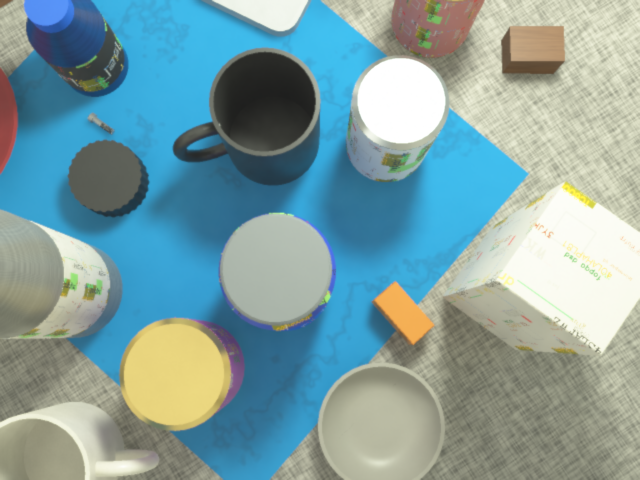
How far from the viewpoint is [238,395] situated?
0.633 meters

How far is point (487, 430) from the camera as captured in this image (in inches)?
24.87

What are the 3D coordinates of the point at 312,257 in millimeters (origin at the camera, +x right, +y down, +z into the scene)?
(-5, 11, 513)

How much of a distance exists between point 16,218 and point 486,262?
298 millimetres

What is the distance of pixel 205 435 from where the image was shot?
62.9 cm

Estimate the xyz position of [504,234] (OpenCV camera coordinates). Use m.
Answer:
(0.127, -0.004, 0.548)

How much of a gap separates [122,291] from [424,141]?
0.274 metres

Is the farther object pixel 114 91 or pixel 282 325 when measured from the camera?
pixel 114 91

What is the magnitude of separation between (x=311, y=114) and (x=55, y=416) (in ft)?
0.970

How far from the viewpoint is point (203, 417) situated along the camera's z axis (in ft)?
1.719

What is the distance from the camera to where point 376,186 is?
65.3 centimetres

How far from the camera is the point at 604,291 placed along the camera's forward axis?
1.477 feet

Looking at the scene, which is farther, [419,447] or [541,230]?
[419,447]

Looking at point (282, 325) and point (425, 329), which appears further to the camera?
point (425, 329)

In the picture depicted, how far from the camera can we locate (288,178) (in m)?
0.635

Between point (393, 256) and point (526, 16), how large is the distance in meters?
0.233

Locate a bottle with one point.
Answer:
(77,44)

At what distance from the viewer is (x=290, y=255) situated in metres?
0.513

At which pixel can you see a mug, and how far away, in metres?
[58,450], 0.624 metres
